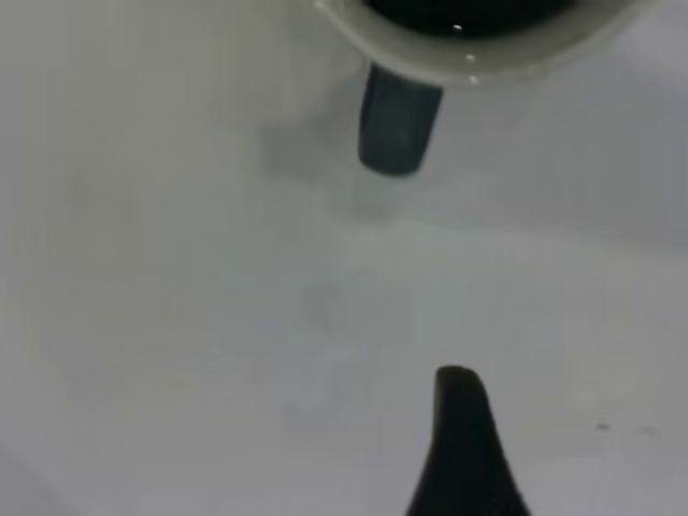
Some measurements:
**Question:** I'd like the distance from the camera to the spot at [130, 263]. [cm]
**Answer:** 29.1 centimetres

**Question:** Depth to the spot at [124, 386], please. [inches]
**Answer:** 13.1 inches

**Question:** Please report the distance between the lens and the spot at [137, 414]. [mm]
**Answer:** 345 millimetres

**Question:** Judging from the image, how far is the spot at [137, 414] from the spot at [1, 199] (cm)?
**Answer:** 13.0 centimetres

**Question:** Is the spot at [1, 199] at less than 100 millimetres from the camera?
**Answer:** no

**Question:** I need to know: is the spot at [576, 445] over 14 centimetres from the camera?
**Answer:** yes

